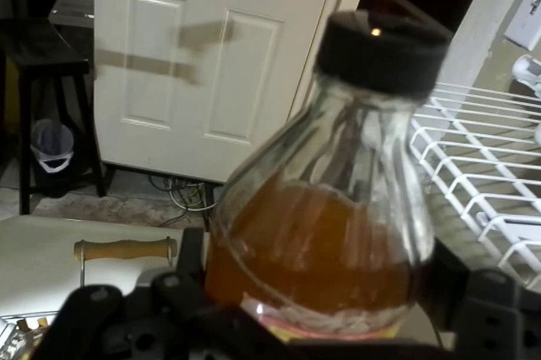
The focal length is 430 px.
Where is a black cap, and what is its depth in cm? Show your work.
Location: (382, 51)
Edge pixels: (322, 37), (440, 66)
Size in the image = √((440 - 322)² + (66 - 37)²) = 122 px
Physical size ≈ 3.1 cm
Depth = focal length × physical size / size in the image = 430 × 3.1 / 122 = 10.9 cm
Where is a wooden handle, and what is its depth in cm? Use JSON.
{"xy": [123, 250], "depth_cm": 45.6}
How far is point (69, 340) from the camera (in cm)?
9.4
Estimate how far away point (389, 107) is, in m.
0.113
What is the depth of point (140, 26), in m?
1.604
